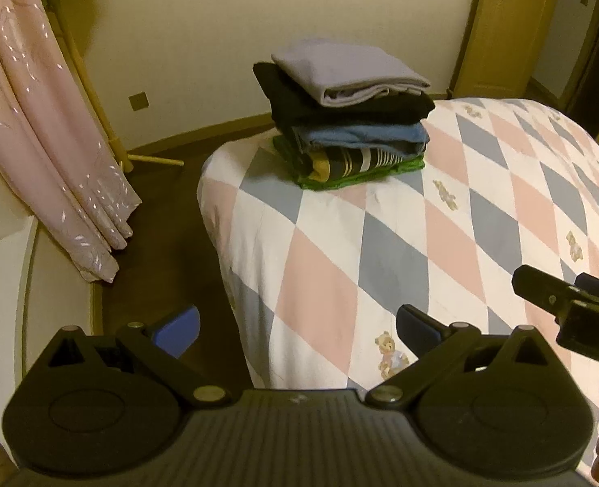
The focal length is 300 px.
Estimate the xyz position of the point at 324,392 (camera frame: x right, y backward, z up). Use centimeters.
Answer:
(0.6, -6.2, -3.4)

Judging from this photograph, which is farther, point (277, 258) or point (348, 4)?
point (348, 4)

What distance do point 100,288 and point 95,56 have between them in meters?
1.054

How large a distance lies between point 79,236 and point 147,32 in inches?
36.52

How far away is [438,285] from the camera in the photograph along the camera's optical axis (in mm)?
464

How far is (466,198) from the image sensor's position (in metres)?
0.574

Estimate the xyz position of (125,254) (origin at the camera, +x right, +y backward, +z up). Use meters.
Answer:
(-0.761, -1.163, -0.054)

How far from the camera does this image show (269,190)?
55.0cm

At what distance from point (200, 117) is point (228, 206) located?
1.177 m

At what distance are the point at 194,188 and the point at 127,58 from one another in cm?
73.7

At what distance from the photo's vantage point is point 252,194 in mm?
544

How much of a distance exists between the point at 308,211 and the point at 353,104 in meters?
0.200

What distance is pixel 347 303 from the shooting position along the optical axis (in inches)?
17.55

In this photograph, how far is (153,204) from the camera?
1.308m

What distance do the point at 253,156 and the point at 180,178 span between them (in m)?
0.934

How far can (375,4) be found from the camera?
1.156 metres

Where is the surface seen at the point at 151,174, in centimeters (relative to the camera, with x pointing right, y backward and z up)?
(-77.2, -141.2, 35.6)

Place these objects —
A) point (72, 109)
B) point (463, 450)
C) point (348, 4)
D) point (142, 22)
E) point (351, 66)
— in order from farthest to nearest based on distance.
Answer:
point (348, 4) → point (142, 22) → point (72, 109) → point (351, 66) → point (463, 450)

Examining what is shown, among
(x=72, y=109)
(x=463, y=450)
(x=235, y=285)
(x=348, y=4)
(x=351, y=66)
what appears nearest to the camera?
(x=463, y=450)

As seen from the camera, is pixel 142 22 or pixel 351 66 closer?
pixel 351 66

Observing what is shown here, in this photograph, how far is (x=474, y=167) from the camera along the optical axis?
613mm

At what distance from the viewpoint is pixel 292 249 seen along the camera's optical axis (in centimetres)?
47.7

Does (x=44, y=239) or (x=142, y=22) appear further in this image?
(x=142, y=22)
